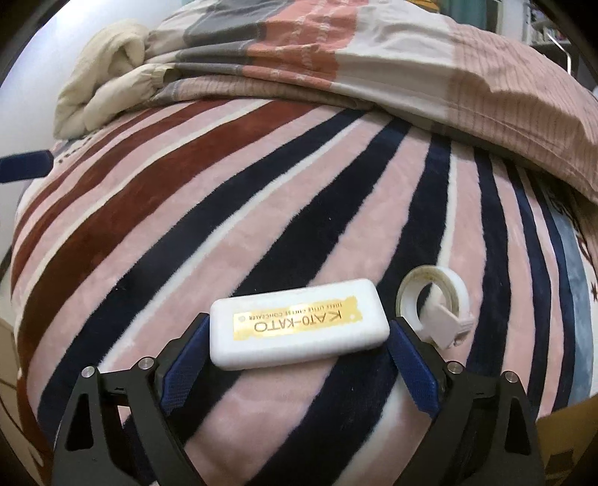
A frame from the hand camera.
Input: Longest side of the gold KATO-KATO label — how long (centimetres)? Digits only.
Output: 5.8
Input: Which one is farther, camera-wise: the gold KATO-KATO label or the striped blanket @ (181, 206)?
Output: striped blanket
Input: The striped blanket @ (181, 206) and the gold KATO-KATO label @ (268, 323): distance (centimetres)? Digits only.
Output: 12.1
